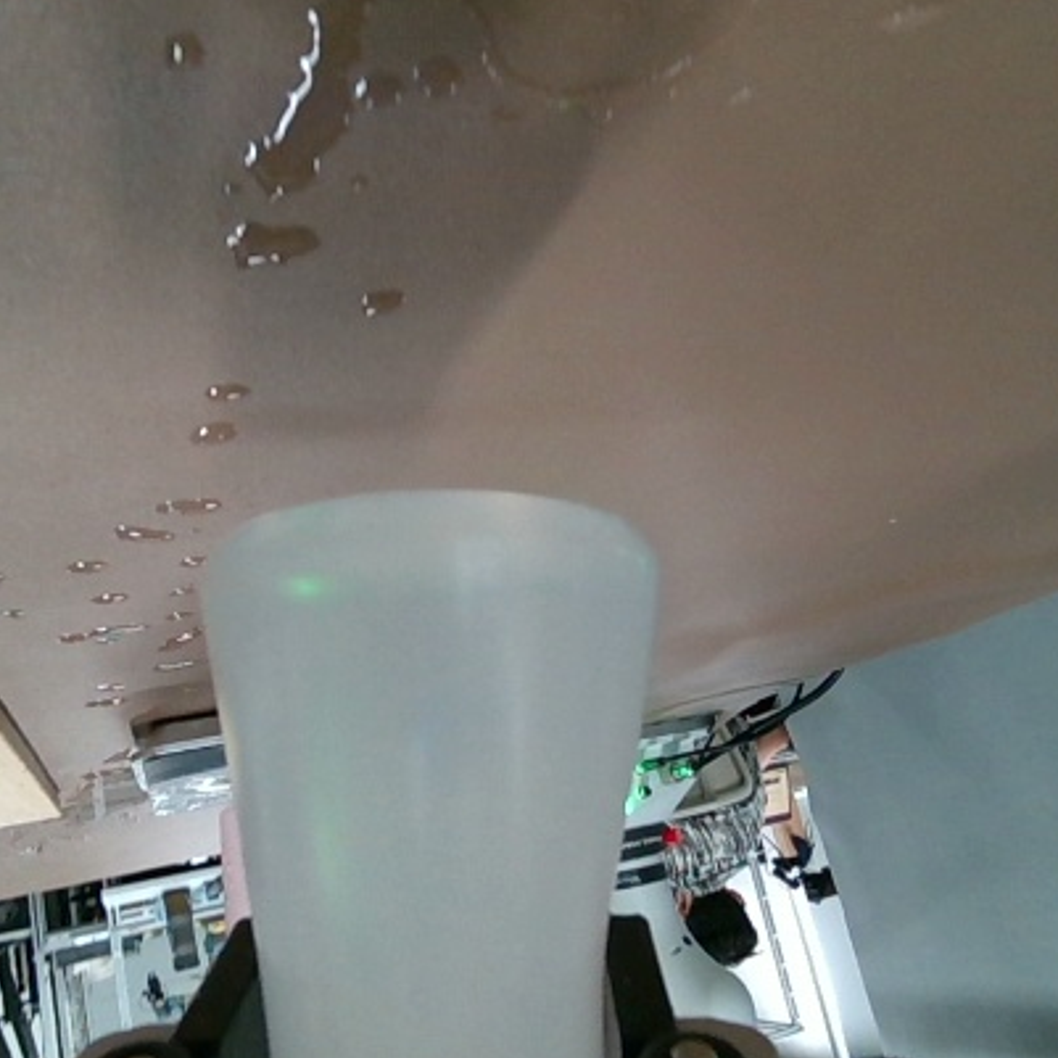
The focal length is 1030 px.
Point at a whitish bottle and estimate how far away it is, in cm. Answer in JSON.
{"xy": [426, 795], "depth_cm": 12.6}
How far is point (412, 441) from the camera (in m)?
0.30
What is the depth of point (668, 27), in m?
0.17
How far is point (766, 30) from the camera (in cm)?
17.2
